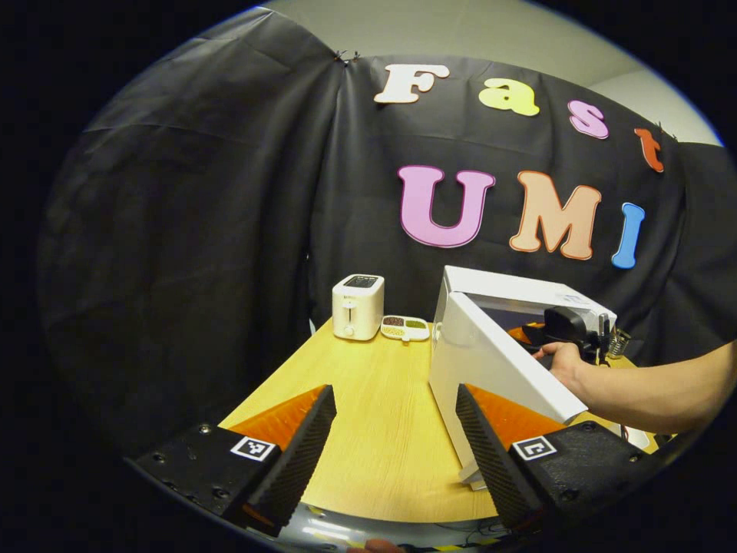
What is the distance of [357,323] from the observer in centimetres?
63.3

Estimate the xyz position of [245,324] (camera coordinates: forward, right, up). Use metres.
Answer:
(0.661, -0.374, -0.159)

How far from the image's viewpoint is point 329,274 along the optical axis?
2.911 feet

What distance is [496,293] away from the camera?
42.5 cm

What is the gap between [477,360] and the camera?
276 millimetres

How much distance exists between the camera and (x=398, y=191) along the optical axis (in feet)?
2.541

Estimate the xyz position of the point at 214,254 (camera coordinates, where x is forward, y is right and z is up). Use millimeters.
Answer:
(534, -393, 64)

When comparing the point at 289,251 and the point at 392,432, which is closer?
the point at 392,432

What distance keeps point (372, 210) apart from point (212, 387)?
2.706 feet

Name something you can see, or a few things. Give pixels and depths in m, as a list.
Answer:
- wooden table (380, 453): 0.286 m
- small dish (404, 327): 0.735 m
- white toaster (358, 306): 0.621 m

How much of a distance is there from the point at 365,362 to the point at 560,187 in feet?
2.895

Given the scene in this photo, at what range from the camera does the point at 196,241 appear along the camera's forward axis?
0.477 meters

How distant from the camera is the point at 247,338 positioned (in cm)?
67.7

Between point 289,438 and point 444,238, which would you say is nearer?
point 289,438

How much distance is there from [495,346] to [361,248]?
666mm

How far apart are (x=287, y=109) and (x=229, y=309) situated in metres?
0.717

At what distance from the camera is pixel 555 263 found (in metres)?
0.663

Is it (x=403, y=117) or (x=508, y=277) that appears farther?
(x=403, y=117)
